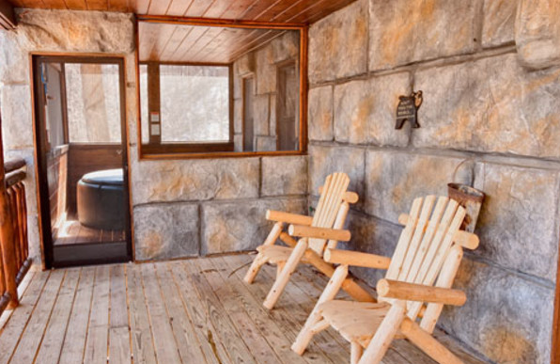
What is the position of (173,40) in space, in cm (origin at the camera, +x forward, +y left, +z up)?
(457, 120, 158)

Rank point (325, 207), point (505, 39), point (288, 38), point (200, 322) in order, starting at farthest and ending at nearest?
point (288, 38) > point (325, 207) > point (200, 322) > point (505, 39)

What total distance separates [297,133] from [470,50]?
2.10 metres

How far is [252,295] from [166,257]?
107 centimetres

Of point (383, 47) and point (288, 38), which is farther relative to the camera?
point (288, 38)

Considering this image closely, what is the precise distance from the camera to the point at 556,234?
1849 mm

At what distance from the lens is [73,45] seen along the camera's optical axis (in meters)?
3.22

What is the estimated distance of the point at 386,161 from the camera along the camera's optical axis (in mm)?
2897

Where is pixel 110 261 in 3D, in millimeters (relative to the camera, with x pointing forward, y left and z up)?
(3575, 1483, -697)

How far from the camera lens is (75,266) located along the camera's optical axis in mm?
3471

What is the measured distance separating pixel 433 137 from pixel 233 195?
74.8 inches

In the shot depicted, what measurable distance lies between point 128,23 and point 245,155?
1.50 meters

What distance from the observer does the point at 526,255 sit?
6.47 ft

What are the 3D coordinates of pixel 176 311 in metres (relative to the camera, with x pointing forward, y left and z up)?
(2.69, 0.67, -0.84)

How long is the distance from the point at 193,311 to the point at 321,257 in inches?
37.8

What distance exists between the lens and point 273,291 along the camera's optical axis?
2.77 meters

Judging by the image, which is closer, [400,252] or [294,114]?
[400,252]

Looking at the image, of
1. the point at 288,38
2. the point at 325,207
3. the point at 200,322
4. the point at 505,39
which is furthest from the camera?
the point at 288,38

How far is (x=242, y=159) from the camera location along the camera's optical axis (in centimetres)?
381

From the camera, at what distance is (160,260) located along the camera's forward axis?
367cm

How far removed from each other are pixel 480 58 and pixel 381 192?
1.11 meters

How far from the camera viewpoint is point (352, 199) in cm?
292

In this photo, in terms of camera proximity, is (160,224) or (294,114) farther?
(294,114)
